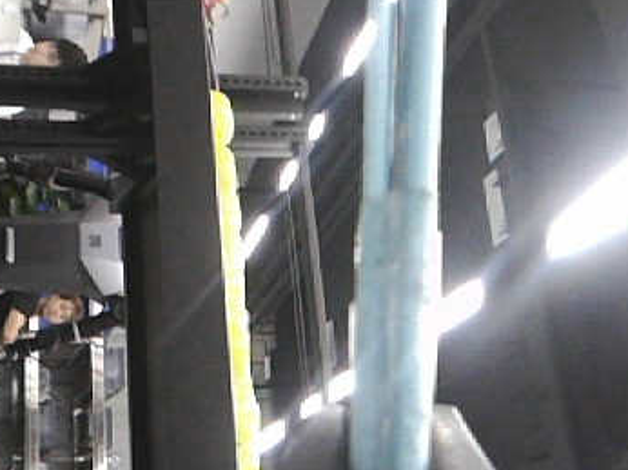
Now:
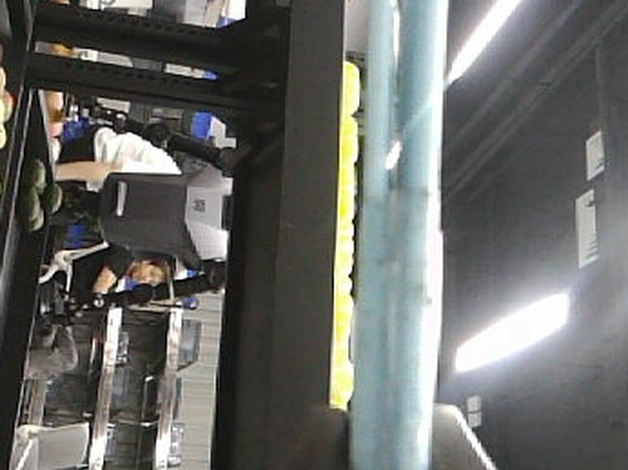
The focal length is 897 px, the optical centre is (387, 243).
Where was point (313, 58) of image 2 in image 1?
[179, 90]
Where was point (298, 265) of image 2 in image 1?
[188, 307]
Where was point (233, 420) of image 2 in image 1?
[150, 462]
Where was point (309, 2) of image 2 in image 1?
[167, 34]
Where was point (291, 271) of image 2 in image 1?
[181, 314]
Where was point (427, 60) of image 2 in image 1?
moved
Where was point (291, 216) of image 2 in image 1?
[174, 258]
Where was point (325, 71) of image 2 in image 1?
[193, 102]
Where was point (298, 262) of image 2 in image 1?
[187, 303]
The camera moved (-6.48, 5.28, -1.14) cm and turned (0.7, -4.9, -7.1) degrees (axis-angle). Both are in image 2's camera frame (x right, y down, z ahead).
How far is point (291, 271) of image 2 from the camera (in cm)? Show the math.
In image 1: (181, 314)
Lens distortion: small
Corrected for the turn = (181, 314) rotated by (-0.7, 4.9, 7.1) degrees = (252, 303)
Shift in x = 252 - 291 = -39 px
Pixels from centre = 252 - 387 = -135 px
Depth = (focal length × move right - pixels from centre × move ahead) / shift = (897 × (-6.48) - (-135) × (-1.14)) / (-39) = (-5812.56 - 153.9) / (-39) = -5966.46 / (-39) = 153.0 cm
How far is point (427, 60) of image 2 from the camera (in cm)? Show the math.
In image 1: it moved, so can't triangulate
Estimated depth ≈ 10.0 cm
